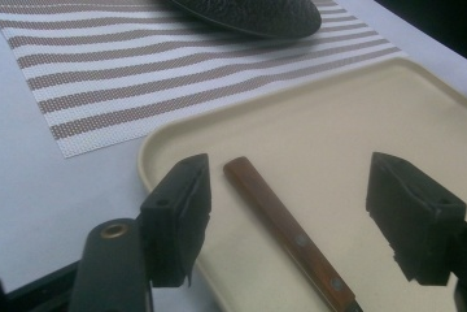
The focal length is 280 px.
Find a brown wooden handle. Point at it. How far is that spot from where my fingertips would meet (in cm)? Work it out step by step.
Where the fingertips would meet: at (286, 174), depth ~ 11.4 cm
Brown wooden handle: at (241, 173), depth ~ 16.8 cm
Ahead = object depth - fingertip depth = 16.8 - 11.4 = 5.4 cm
Right of the fingertips ~ -2.2 cm
Down from the fingertips ~ 0.3 cm
Distance = sqrt(ahead**2 + right**2 + down**2) = sqrt(5.4**2 + (-2.2)**2 + 0.3**2) = 5.8 cm
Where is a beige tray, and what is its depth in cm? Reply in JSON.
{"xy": [309, 131], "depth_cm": 22.7}
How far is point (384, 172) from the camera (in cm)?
9.0
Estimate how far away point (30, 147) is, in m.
0.15
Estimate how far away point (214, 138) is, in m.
0.19
